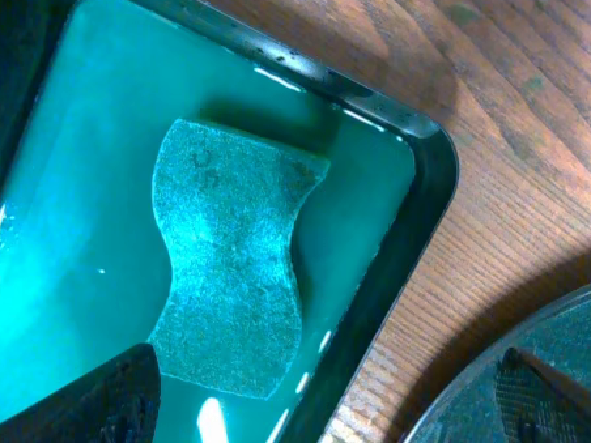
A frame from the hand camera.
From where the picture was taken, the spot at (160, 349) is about 19 cm away.
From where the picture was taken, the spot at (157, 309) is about 22 cm away.
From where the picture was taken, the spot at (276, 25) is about 19 cm away.
